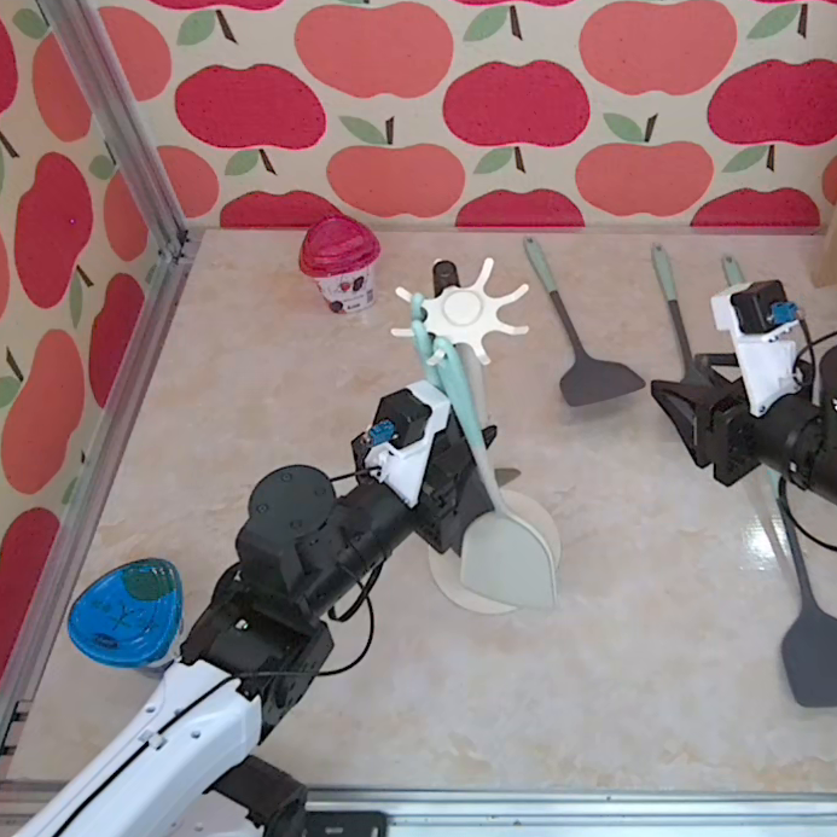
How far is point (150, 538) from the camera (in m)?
0.949
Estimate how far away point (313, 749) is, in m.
0.821
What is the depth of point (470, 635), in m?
0.889
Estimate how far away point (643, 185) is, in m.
1.225
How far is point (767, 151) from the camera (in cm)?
118.6
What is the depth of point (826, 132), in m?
1.150
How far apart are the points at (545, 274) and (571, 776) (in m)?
0.607
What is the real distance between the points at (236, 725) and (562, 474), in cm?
50.7
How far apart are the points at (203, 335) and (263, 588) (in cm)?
59.8
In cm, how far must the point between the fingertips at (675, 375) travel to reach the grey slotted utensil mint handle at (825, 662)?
37.4
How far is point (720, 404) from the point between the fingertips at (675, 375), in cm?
8.9
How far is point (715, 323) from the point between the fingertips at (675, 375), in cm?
10.3
